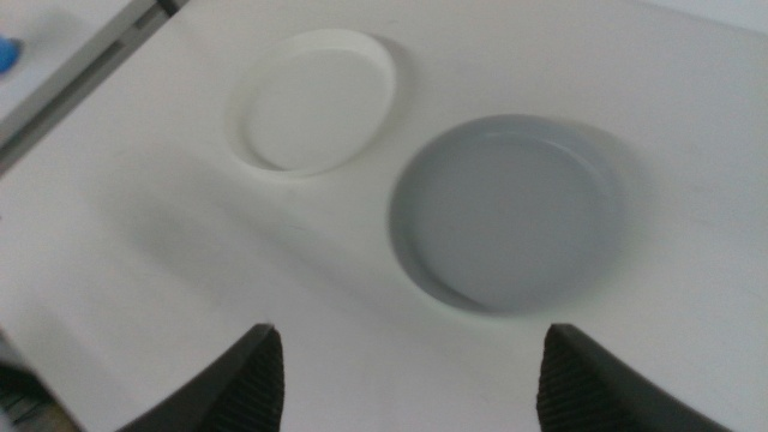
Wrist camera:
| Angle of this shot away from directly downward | 34° |
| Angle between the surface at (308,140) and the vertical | 89° |
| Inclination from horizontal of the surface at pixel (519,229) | 1° |
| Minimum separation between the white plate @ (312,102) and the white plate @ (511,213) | 61 mm |
